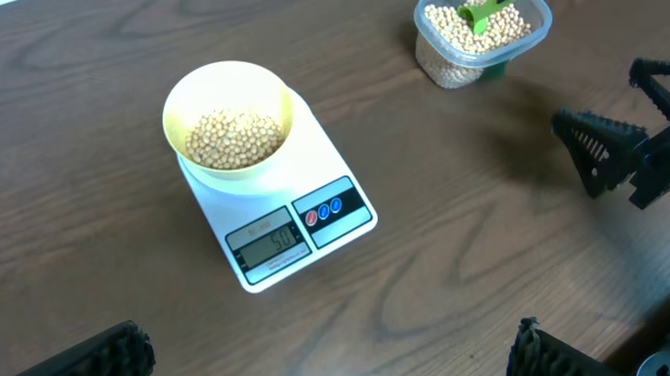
Would the gripper have to move left or right to meet the display at (277,241)? Reply in plain English. -> The display at (277,241) lies to the gripper's left.
To line the hand up with the pale yellow bowl at (234,84), how far left or right, and how far up or down? Reply in plain English. -> The sideways and vertical offset from the gripper's axis to the pale yellow bowl at (234,84) is 0.10 m to the left and 0.02 m up.
Gripper needs to go left or right to reach the white scale at (285,217)? Reply in plain English. -> Aligning the TCP with the white scale at (285,217) requires a shift to the left.
Would the hand remain short of the pale yellow bowl at (234,84) following a 0.5 m forward move along its axis? -> no
How far from the camera would you say the display at (277,241) is? Reply in plain English. -> The camera sees the display at (277,241) at a depth of 0.37 m.
